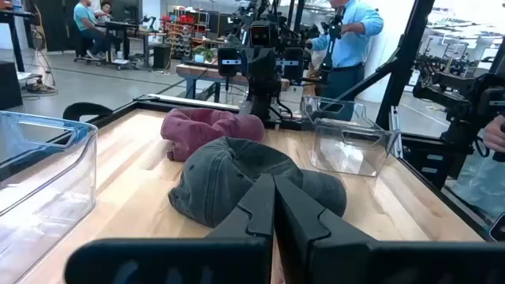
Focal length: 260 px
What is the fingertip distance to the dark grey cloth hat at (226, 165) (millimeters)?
My estimate: 225 mm.
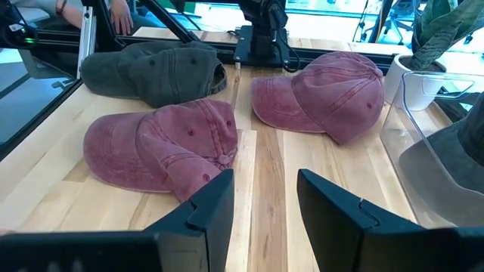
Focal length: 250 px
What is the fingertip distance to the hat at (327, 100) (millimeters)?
My estimate: 321 mm.
